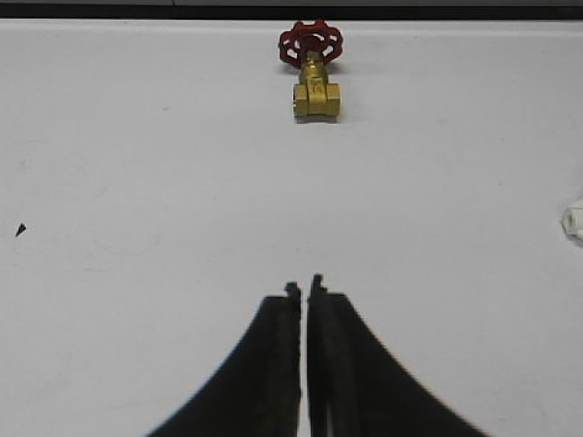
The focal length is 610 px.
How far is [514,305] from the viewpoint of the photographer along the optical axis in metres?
0.368

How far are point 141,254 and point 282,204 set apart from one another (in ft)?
0.319

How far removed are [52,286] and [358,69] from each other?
0.290 m

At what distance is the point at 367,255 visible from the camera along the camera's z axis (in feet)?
1.267

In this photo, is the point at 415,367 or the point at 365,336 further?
the point at 415,367

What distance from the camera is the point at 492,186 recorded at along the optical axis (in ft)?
1.400

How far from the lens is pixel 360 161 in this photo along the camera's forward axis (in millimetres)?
437

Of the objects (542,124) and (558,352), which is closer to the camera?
(558,352)

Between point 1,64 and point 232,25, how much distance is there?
190 millimetres

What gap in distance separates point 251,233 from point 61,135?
0.536 ft

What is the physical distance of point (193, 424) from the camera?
75 millimetres

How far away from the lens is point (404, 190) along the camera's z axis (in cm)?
42.1

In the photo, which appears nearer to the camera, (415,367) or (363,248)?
(415,367)

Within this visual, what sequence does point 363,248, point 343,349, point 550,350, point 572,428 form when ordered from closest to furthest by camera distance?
point 343,349 → point 572,428 → point 550,350 → point 363,248

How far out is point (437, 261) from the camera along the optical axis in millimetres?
385

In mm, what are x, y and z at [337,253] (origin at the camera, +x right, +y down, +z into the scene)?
(29, 22, 387)

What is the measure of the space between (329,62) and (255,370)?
43.5 cm

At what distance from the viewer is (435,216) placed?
40.8 cm

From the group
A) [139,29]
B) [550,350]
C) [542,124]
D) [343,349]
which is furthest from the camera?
[139,29]

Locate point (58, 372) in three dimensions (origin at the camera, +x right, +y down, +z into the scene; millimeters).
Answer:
(-125, 82, 333)

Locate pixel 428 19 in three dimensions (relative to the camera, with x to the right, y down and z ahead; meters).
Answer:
(0.127, -0.184, 0.552)

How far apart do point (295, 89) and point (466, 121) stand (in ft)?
0.444

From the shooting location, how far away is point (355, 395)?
81 mm
